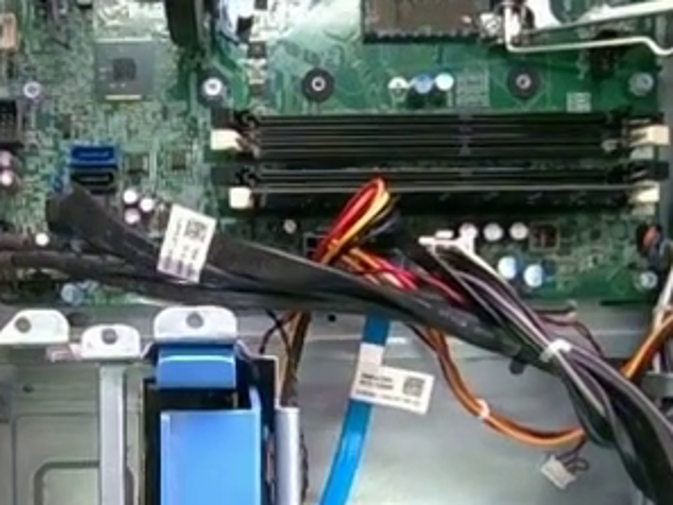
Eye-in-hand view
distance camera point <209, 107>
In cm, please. 33.5
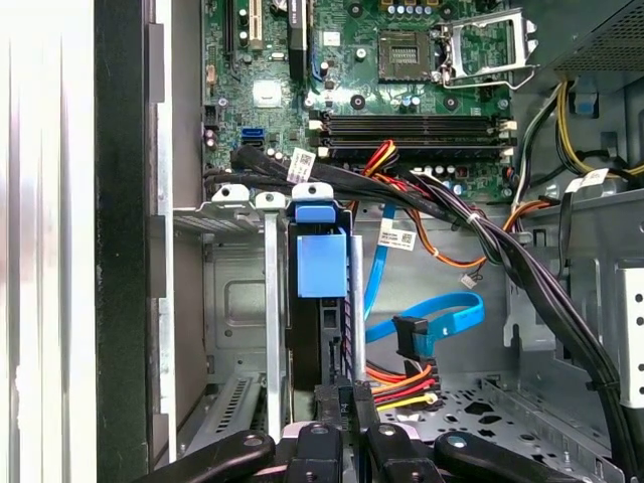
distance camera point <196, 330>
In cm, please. 28.0
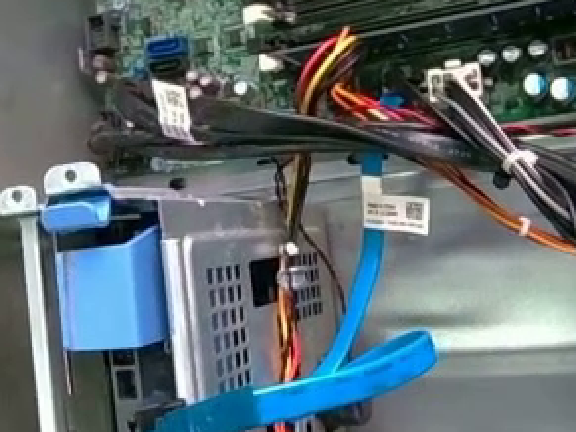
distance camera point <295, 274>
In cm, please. 27.8
